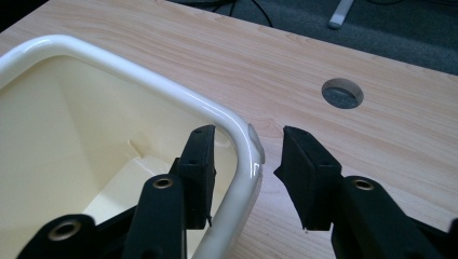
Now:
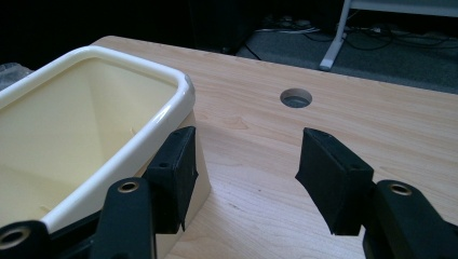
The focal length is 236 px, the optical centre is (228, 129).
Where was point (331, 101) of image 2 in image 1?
[388, 101]
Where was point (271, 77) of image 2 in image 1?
[308, 59]
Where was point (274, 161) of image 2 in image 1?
hidden
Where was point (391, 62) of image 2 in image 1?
[408, 20]
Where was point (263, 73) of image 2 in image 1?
[296, 53]
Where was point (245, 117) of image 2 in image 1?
[279, 119]
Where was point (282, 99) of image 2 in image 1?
[323, 93]
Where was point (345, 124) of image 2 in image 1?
[408, 137]
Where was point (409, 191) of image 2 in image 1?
on the gripper
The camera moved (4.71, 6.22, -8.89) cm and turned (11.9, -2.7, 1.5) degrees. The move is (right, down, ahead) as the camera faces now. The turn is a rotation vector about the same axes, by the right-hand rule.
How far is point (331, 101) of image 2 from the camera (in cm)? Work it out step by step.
In image 1: (388, 101)
Lens distortion: small
Without the rotation = (388, 101) rotated by (-11.9, 2.7, -1.5) degrees = (404, 146)
Shift in x = 404 - 331 = 73 px
Pixels from centre = 404 - 228 = 176 px
Depth = (focal length * move right - pixels from centre * move ahead) / shift = (236 * 4.71 - 176 * (-8.89)) / 73 = (1111.56 - (-1564.64)) / 73 = 2676.2 / 73 = 36.7 cm
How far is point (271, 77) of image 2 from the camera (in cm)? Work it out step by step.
In image 1: (308, 59)
Lens distortion: small
Without the rotation = (308, 59) rotated by (-11.9, 2.7, -1.5) degrees = (316, 107)
Shift in x = 316 - 271 = 45 px
Pixels from centre = 316 - 228 = 88 px
Depth = (focal length * move right - pixels from centre * move ahead) / shift = (236 * 4.71 - 88 * (-8.89)) / 45 = (1111.56 - (-782.32)) / 45 = 1893.88 / 45 = 42.1 cm
